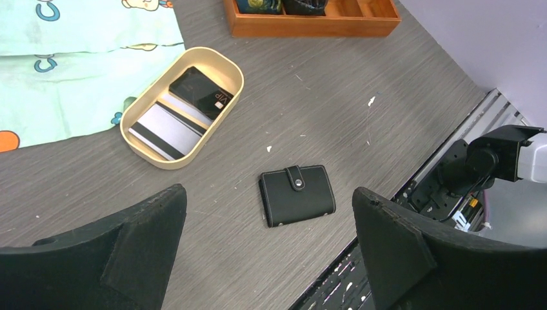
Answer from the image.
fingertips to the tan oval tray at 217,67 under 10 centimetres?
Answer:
no
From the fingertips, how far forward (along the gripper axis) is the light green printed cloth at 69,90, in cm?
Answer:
23.3 centimetres
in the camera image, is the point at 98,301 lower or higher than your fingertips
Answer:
lower
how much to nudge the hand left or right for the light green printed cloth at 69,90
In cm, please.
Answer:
left 28.0 centimetres
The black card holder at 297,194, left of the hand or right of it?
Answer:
right
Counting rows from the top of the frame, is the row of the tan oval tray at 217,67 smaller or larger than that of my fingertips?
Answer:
smaller
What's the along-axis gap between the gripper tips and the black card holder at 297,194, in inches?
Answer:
5.4 inches
